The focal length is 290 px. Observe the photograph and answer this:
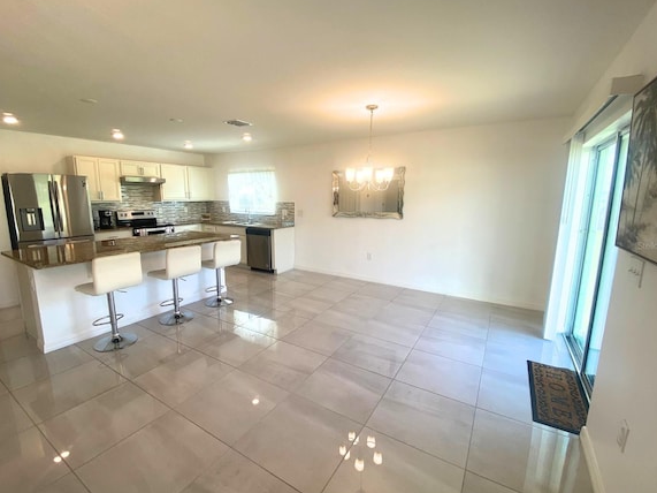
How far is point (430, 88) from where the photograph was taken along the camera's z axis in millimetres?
2702

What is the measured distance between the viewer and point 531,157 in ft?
12.9

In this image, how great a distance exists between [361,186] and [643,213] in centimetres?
389

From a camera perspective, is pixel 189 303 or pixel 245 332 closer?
pixel 245 332

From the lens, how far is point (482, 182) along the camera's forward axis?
168 inches

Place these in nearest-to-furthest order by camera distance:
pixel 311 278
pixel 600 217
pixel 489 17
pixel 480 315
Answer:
pixel 489 17 → pixel 600 217 → pixel 480 315 → pixel 311 278

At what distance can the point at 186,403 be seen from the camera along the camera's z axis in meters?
2.14

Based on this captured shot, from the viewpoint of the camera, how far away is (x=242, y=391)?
231 centimetres

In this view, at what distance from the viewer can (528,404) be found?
2310 millimetres

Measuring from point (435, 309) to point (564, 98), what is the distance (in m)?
2.72

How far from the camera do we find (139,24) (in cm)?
163

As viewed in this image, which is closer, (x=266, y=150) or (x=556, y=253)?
(x=556, y=253)

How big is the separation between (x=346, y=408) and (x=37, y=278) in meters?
3.07

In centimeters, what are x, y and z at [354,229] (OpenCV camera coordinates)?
(46, -31, 537)

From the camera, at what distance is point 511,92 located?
9.36 ft

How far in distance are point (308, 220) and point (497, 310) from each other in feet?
11.5

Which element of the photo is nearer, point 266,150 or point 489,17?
point 489,17

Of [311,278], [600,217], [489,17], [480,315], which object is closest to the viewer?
[489,17]

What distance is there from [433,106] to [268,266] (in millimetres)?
3919

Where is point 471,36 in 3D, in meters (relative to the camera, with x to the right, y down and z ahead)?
(0.87, -1.29, 1.83)

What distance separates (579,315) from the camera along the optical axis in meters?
3.21

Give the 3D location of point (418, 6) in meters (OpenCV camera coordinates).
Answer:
(0.46, -1.25, 1.54)

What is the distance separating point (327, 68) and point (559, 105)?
2666 mm
